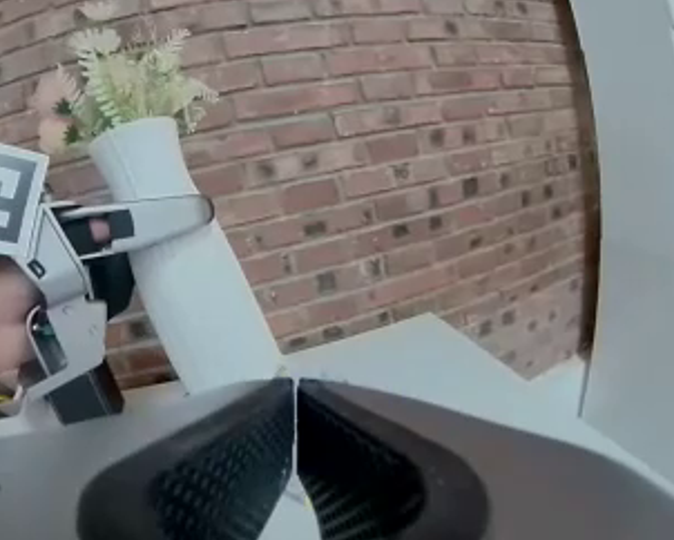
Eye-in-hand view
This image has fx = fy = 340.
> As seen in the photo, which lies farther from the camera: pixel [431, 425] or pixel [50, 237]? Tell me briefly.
Farther: pixel [50, 237]
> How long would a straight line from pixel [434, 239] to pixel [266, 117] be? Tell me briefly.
Around 422 millimetres, point to point.
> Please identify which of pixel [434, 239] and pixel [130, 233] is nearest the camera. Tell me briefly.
Pixel [130, 233], it seems.
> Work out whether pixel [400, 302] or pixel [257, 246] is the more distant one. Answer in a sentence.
Pixel [400, 302] is the farther one.
